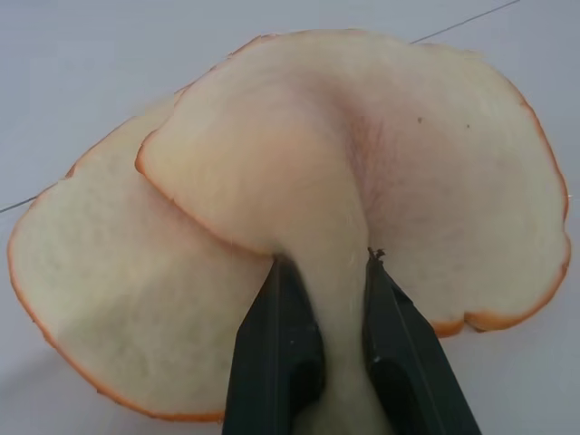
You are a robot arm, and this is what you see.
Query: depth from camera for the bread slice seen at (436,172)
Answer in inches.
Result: 4.2 inches
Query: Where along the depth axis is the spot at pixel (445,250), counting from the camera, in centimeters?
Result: 9.8 centimeters
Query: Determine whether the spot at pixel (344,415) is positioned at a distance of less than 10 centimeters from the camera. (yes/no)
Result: yes
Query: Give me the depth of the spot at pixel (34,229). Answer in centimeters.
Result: 10.6 centimeters
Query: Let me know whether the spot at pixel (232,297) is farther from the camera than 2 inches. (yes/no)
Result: yes
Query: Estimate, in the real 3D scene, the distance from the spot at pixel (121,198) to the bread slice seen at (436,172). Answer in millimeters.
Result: 95 millimeters
